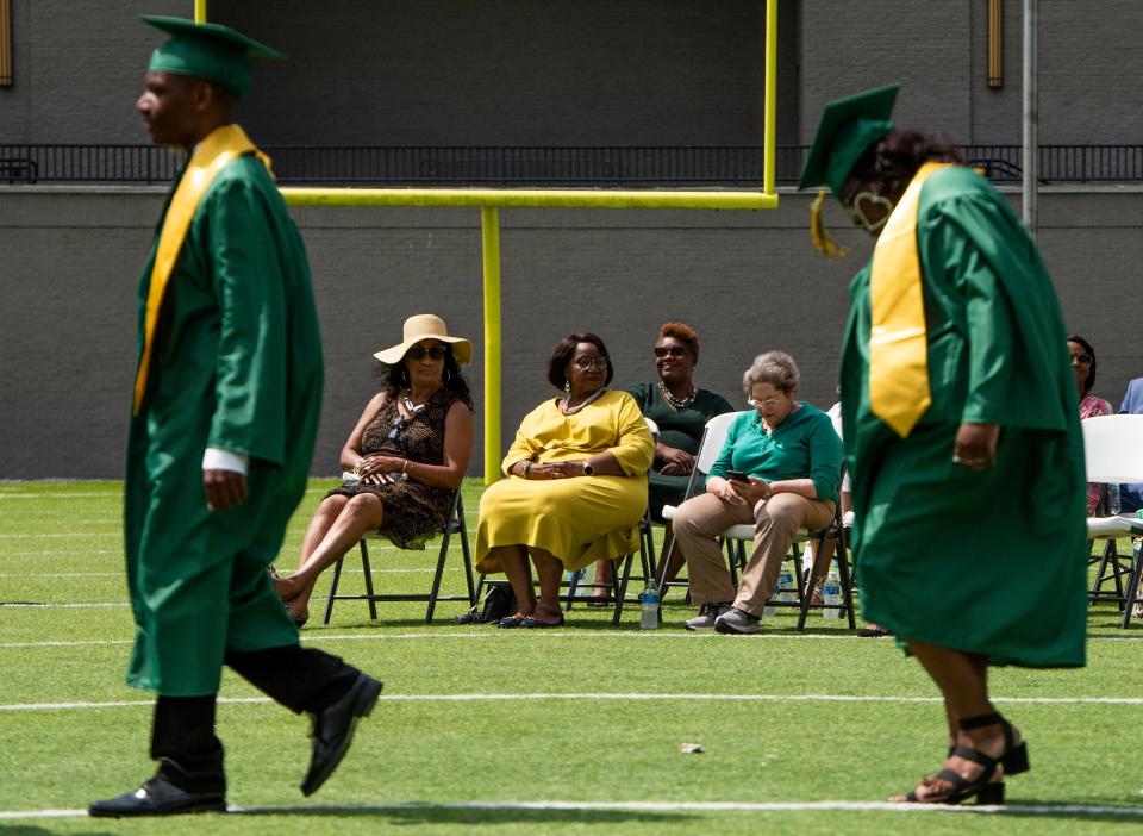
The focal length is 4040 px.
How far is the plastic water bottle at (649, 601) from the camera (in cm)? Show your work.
Edge pixels: (650, 580), (650, 629)
Physical size ≈ 22.9 cm
Size in the image = 629 − 580 = 49 px
Distance from the camera = focal length × physical size ÷ size in the image = 4040 × 22.9 ÷ 49 = 1888.1 cm
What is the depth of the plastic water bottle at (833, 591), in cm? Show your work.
Edge pixels: (832, 568), (834, 619)
Physical size ≈ 26.0 cm
Size in the image = √((834 − 832)² + (619 − 568)²) = 51 px
Distance from the camera = focal length × physical size ÷ size in the image = 4040 × 26.0 ÷ 51 = 2059.6 cm
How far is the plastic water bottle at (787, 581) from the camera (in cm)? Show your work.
Edge pixels: (783, 562), (782, 603)
Physical size ≈ 22.4 cm
Size in the image = √((783 − 782)² + (603 − 562)²) = 41 px
Distance from the camera = focal length × physical size ÷ size in the image = 4040 × 22.4 ÷ 41 = 2207.2 cm
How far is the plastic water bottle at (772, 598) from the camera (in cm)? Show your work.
Edge pixels: (779, 574), (765, 619)
Physical size ≈ 24.7 cm
Size in the image = √((779 − 765)² + (619 − 574)²) = 47 px
Distance from the camera = focal length × physical size ÷ size in the image = 4040 × 24.7 ÷ 47 = 2123.1 cm
